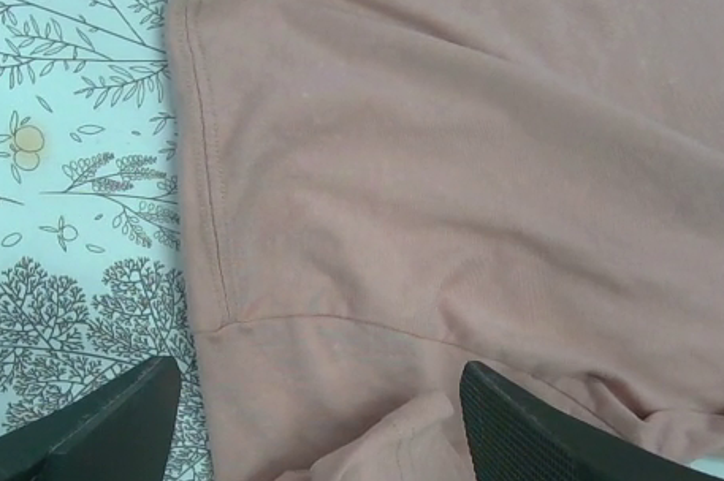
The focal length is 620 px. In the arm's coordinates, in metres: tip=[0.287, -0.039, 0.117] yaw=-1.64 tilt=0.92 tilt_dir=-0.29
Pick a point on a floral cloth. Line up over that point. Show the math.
Floral cloth: at (3, 274)
Where the gripper would land: (247, 347)
Offset right in the picture ≈ -0.089 m
Offset up in the picture ≈ 0.028 m
Picture right, in the arm's axes = (cos(yaw), sin(yaw)) = (cos(-1.64), sin(-1.64)) = (-0.069, -0.998)
Picture up, in the arm's axes = (-sin(yaw), cos(yaw)) = (0.998, -0.069)
Move = offset right · picture right + offset up · picture up = -0.089 · (-0.069, -0.998) + 0.028 · (0.998, -0.069) = (0.034, 0.087) m
Target = tip + move = (0.287, -0.039) + (0.034, 0.087) = (0.321, 0.048) m
Length of the move = √(0.034² + 0.087²) = 0.093 m
Already lined up (within 0.02 m)? 0.093 ≥ 0.02, so no
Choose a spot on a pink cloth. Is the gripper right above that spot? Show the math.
Pink cloth: at (528, 144)
Where the gripper would land: (247, 347)
Offset right in the picture ≈ 0.123 m
Offset up in the picture ≈ 0.088 m
Picture right, in the arm's axes = (cos(yaw), sin(yaw)) = (cos(-1.64), sin(-1.64)) = (-0.069, -0.998)
Picture up, in the arm's axes = (-sin(yaw), cos(yaw)) = (0.998, -0.069)
Move = offset right · picture right + offset up · picture up = 0.123 · (-0.069, -0.998) + 0.088 · (0.998, -0.069) = (0.079, -0.129) m
Target = tip + move = (0.287, -0.039) + (0.079, -0.129) = (0.366, -0.168) m
Length of the move = √(0.079² + (-0.129)²) = 0.151 m
Lined up (within 0.02 m)? 0.151 ≥ 0.02, so no
